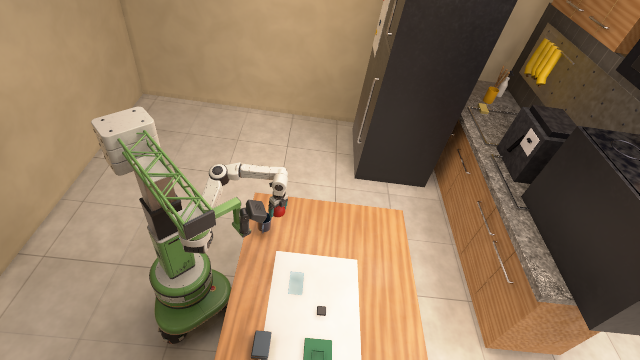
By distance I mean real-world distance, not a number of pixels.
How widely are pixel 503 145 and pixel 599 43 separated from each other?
1064mm

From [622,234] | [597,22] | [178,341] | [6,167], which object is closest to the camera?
[622,234]

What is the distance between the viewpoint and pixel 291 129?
176.34 inches

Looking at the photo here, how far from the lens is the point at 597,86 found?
274.8 centimetres

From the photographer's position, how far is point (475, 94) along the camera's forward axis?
382.3 centimetres

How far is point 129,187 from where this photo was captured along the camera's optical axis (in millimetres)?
3448

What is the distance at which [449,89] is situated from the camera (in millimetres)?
3146

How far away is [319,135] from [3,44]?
3.03 meters

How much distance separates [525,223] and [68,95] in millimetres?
4000

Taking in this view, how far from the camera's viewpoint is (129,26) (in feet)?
13.07

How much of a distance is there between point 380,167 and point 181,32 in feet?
9.08

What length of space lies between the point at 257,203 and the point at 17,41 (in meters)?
2.44

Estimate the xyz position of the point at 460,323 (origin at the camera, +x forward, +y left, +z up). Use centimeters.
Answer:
(289.6, -117.5, -120.0)

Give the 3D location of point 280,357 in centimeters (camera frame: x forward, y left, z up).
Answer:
(167.8, 19.1, -86.0)

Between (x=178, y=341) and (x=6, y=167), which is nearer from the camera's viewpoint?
(x=178, y=341)

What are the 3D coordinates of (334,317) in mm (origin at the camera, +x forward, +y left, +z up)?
(1855, -78, -737)

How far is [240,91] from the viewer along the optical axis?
14.816 feet

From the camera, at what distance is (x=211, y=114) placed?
176.26 inches

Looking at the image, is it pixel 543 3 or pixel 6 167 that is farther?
pixel 543 3

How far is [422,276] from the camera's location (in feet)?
10.40

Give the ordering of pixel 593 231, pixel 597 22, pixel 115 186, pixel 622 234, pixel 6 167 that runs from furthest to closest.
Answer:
pixel 115 186 > pixel 597 22 > pixel 6 167 > pixel 593 231 > pixel 622 234

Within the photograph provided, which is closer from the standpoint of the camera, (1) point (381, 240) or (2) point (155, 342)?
(1) point (381, 240)

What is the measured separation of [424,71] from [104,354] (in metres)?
3.29
